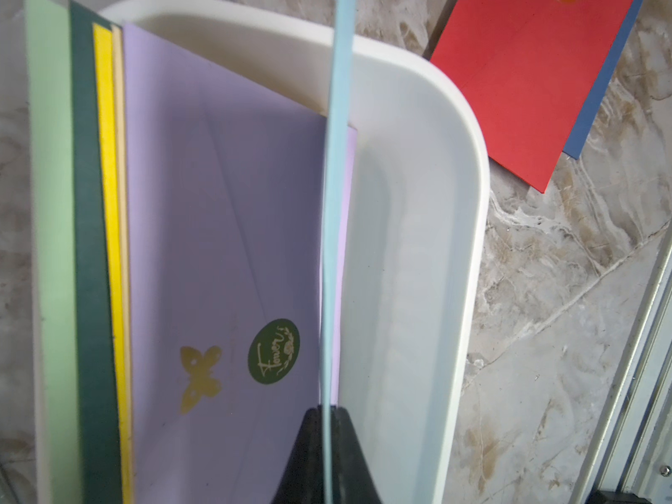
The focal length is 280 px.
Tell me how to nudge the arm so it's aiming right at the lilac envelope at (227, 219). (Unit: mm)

left 38, then up 54

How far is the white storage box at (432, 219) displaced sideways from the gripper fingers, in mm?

right 52

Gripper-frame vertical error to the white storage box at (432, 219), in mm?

up 42

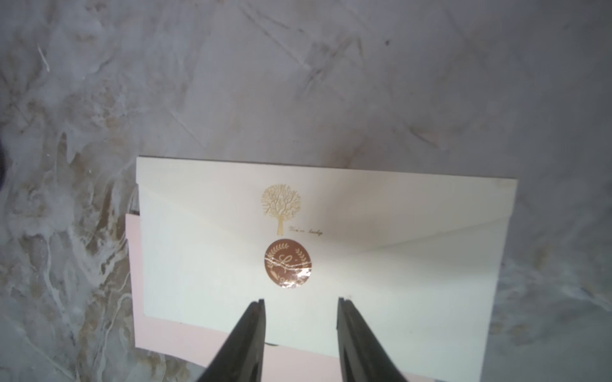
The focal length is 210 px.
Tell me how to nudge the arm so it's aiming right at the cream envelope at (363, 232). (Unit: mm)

right 34, then up 13

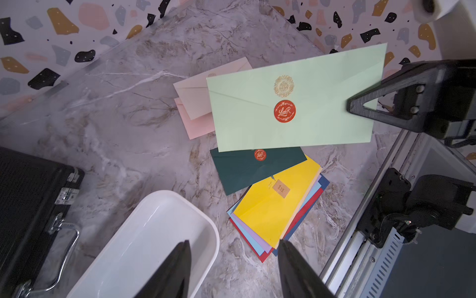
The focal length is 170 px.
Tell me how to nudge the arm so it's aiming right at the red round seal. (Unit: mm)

right 69, then up 34

